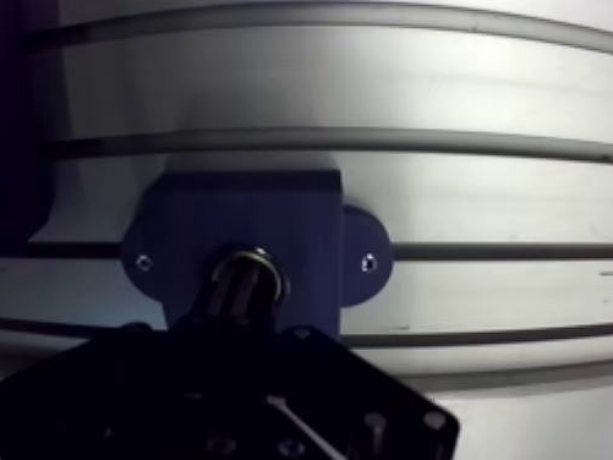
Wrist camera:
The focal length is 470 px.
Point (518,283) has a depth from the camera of 207 millimeters.
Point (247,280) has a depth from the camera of 163 millimeters.
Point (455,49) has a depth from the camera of 164 millimeters.
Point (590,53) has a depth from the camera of 159 millimeters.
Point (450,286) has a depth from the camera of 209 millimeters.
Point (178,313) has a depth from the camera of 190 millimeters.
